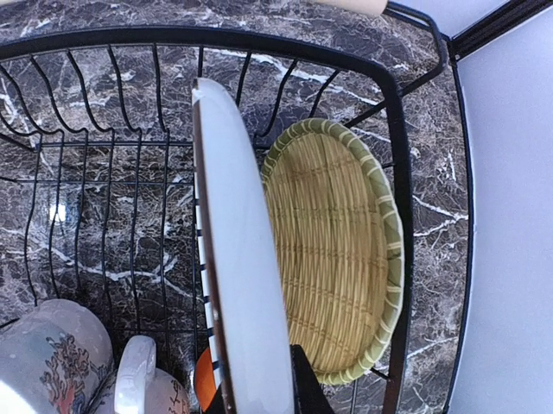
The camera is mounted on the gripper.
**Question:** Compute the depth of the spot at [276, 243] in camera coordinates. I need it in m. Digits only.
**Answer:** 0.250

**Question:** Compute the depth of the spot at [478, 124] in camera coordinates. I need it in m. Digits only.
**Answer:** 0.406

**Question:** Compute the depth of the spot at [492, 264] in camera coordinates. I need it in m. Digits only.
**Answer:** 0.365

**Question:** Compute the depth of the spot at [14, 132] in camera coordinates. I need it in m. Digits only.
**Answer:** 0.229

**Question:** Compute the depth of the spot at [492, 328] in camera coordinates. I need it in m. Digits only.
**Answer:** 0.339

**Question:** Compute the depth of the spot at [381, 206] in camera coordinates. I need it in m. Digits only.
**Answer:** 0.124

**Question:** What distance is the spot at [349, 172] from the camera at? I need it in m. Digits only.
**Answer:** 0.156

